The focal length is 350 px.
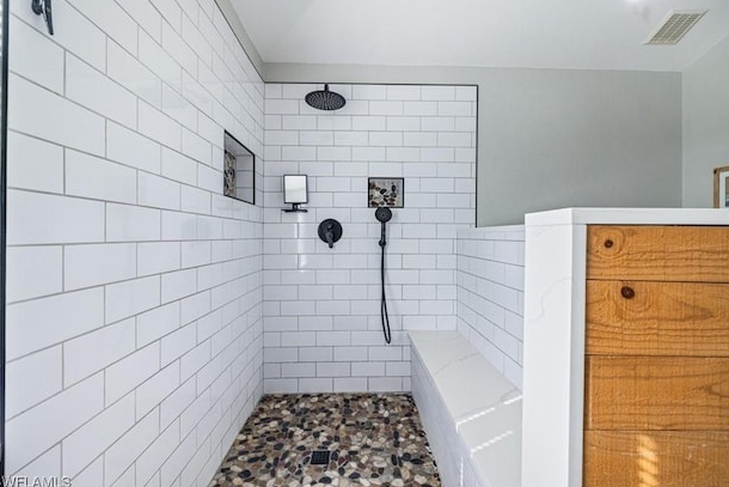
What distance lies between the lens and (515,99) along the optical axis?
7.73 ft

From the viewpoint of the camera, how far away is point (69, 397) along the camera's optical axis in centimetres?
78

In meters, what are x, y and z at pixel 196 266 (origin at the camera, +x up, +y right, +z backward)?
(-0.09, -0.66, -1.37)

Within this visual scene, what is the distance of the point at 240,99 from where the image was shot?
187 centimetres

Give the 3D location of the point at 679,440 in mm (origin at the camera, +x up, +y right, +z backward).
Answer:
(-372, 595, -646)

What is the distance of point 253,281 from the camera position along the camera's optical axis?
2.15 m

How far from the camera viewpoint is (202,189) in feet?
4.66

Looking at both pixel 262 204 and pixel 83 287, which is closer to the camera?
pixel 83 287

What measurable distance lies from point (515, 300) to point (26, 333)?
149 cm

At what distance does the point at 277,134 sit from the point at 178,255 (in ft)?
4.40

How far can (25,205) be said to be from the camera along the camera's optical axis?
2.21 feet

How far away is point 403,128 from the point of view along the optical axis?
2332 millimetres

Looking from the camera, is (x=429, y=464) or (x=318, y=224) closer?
(x=429, y=464)

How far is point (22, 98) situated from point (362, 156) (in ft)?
5.94

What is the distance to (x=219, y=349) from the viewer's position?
1609mm

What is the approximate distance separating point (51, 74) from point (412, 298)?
6.67 ft

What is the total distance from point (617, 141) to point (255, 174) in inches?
96.1

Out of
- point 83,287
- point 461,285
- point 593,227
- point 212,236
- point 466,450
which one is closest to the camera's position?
point 593,227

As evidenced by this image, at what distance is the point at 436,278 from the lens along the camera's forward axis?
2.36 meters

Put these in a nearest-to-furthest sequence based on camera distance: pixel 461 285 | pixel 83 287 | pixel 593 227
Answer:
pixel 593 227
pixel 83 287
pixel 461 285

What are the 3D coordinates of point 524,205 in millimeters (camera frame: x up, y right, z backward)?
(264, 1098, -2359)

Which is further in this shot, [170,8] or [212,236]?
[212,236]

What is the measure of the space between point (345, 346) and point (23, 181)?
1.95m
